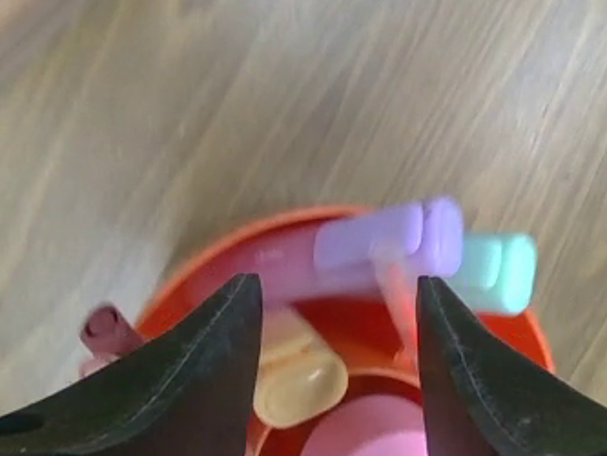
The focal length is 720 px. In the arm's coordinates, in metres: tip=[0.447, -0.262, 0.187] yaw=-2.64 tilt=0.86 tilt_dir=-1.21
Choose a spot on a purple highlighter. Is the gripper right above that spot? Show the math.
Purple highlighter: at (319, 259)
Spot straight below the gripper: (313, 260)
Error right in the picture ~ 0.001 m
Error up in the picture ~ 0.000 m
Picture right, in the arm's axes = (cos(yaw), sin(yaw)) = (cos(-2.64), sin(-2.64)) = (-0.877, -0.481)
Picture up, in the arm's axes = (-sin(yaw), cos(yaw)) = (0.481, -0.877)
Move = error right * picture right + error up * picture up = 0.001 * (-0.877, -0.481) + 0.000 * (0.481, -0.877) = (-0.001, 0.000) m
Target = tip + move = (0.447, -0.262) + (-0.001, 0.000) = (0.446, -0.262) m
Length of the move = sqrt((-0.001)**2 + 0.000**2) = 0.001 m
Lined up (within 0.02 m)? 0.001 < 0.02, so yes
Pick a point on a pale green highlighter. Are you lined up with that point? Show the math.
Pale green highlighter: at (494, 281)
Spot straight below the gripper: (313, 260)
Error right in the picture ~ 0.049 m
Error up in the picture ~ -0.005 m
Picture right, in the arm's axes = (cos(yaw), sin(yaw)) = (cos(-2.64), sin(-2.64)) = (-0.877, -0.481)
Picture up, in the arm's axes = (-sin(yaw), cos(yaw)) = (0.481, -0.877)
Move = error right * picture right + error up * picture up = 0.049 * (-0.877, -0.481) + (-0.005) * (0.481, -0.877) = (-0.045, -0.019) m
Target = tip + move = (0.447, -0.262) + (-0.045, -0.019) = (0.402, -0.281) m
Length of the move = sqrt((-0.045)**2 + (-0.019)**2) = 0.049 m
Lined up (within 0.02 m)? 0.049 >= 0.02, so no
